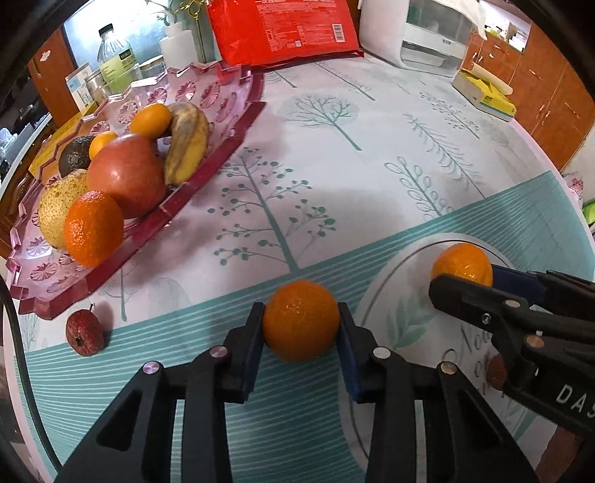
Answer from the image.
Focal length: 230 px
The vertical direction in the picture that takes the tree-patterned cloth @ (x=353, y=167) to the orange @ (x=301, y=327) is down.
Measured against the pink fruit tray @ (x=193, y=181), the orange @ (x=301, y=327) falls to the right in the image.
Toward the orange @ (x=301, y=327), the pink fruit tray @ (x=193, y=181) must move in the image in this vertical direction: down.
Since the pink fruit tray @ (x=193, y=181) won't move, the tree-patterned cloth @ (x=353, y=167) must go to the left in the image to meet it.
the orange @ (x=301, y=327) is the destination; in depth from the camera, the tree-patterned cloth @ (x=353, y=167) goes closer
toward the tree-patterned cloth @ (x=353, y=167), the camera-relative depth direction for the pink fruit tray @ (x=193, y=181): farther
